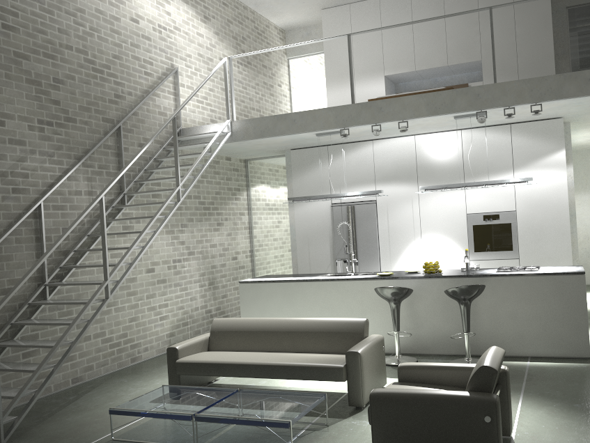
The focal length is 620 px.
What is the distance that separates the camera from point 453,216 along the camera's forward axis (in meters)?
9.34

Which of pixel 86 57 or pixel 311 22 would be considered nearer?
pixel 86 57

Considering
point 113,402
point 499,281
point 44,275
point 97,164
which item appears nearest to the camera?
point 113,402

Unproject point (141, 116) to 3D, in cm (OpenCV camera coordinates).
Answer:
(-215, -146, 863)

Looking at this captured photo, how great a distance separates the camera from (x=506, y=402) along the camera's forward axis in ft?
15.0

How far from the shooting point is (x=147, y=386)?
6929 mm

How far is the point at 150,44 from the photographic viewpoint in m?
8.94

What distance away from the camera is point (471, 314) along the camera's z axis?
7.40m

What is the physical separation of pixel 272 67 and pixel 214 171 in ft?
11.4

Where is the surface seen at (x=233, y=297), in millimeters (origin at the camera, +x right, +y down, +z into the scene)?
(-1075, 1324, 10701)

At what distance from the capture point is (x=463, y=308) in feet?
22.8

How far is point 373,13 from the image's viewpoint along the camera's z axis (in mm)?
11958

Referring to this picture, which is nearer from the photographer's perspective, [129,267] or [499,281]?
[129,267]

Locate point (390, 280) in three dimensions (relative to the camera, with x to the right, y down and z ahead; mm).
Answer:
(1204, 743, 7791)

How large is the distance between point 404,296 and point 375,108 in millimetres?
2609

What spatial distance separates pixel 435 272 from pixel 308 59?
23.3ft

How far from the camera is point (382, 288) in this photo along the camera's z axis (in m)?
7.18

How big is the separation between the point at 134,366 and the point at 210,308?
2139 mm

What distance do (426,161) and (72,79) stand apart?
5178mm

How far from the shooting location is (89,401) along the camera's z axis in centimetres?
642

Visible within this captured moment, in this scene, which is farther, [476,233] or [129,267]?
[476,233]

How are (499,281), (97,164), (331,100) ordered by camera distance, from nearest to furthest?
(499,281), (97,164), (331,100)

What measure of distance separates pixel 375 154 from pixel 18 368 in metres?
6.11
